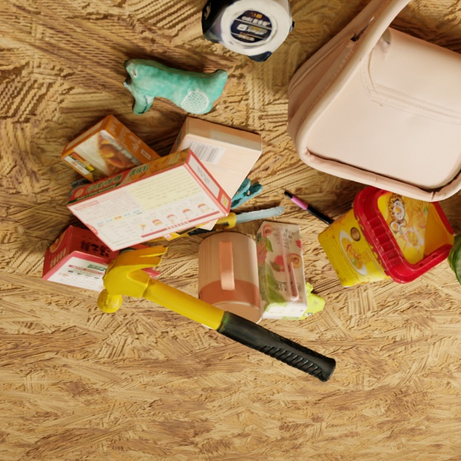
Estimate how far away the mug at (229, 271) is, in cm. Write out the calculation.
Opposite edges: (229, 231), (230, 312)
Real size ≈ 10.4 cm
Size in the image = √((230 - 229)² + (312 - 231)²) = 81 px
Focal length ≈ 680 px
Depth = focal length × real size / size in the image = 680 × 10.4 / 81 = 87.3 cm
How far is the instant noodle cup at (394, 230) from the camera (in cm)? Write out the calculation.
Opposite edges: (317, 237), (454, 236)
Real size ≈ 16.1 cm
Size in the image = √((454 - 317)² + (237 - 236)²) = 137 px
Depth = focal length × real size / size in the image = 680 × 16.1 / 137 = 79.9 cm
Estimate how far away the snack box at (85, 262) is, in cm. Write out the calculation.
Opposite edges: (46, 249), (103, 276)
Real size ≈ 8.0 cm
Size in the image = √((103 - 46)² + (276 - 249)²) = 63 px
Depth = focal length × real size / size in the image = 680 × 8.0 / 63 = 86.3 cm
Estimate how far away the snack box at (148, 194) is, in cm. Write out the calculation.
Opposite edges: (85, 225), (216, 182)
Real size ≈ 14.2 cm
Size in the image = √((216 - 85)² + (225 - 182)²) = 138 px
Depth = focal length × real size / size in the image = 680 × 14.2 / 138 = 70.0 cm
